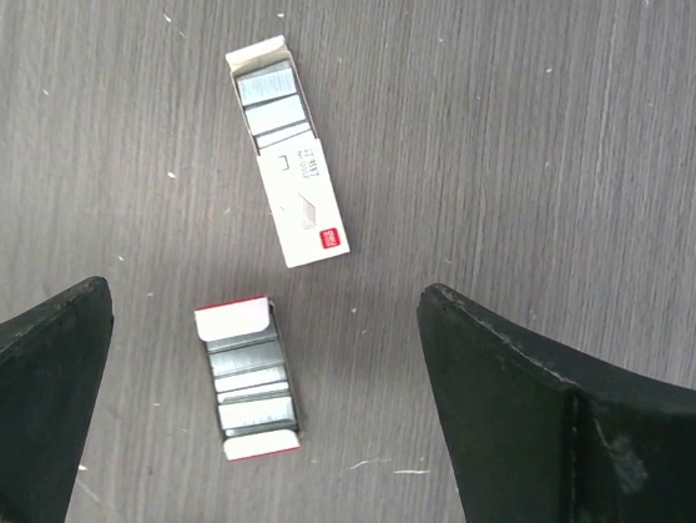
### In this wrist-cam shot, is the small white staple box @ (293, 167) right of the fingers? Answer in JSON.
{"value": true}

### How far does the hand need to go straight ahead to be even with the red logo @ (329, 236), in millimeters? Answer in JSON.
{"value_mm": 74}

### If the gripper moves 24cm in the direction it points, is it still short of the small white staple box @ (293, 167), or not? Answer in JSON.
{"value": false}

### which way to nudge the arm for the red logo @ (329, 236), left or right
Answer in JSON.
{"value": "right"}

